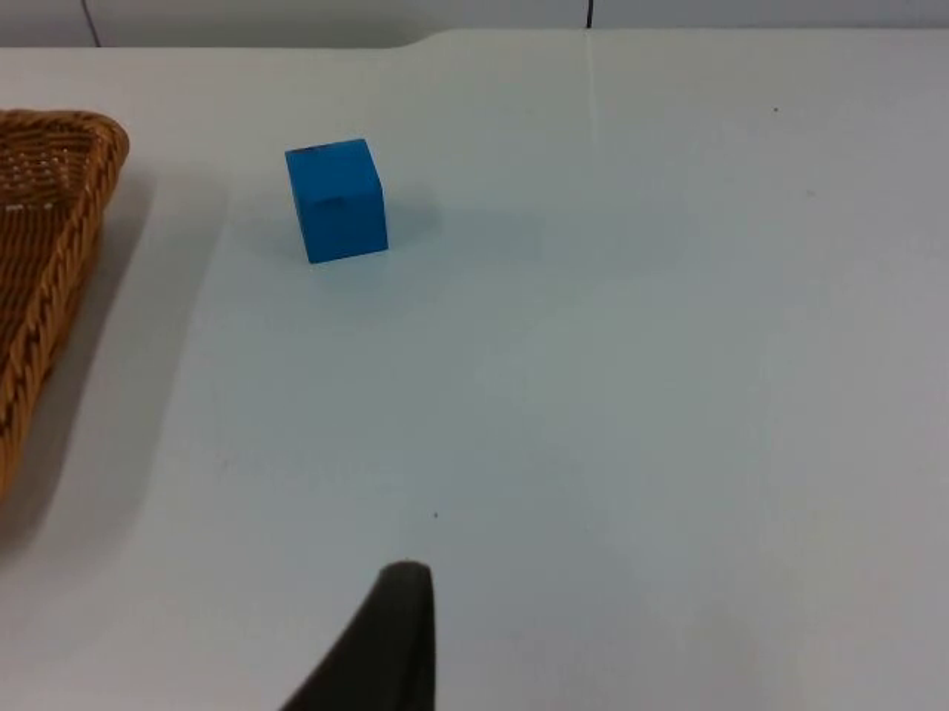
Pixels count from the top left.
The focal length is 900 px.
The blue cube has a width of 50 millimeters.
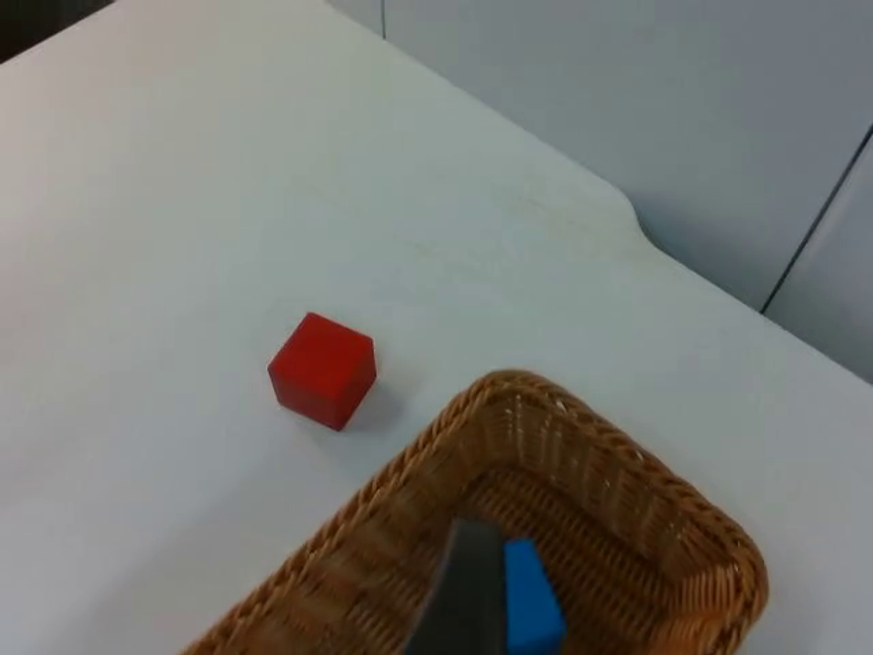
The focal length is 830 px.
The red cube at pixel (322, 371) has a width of 61 millimeters.
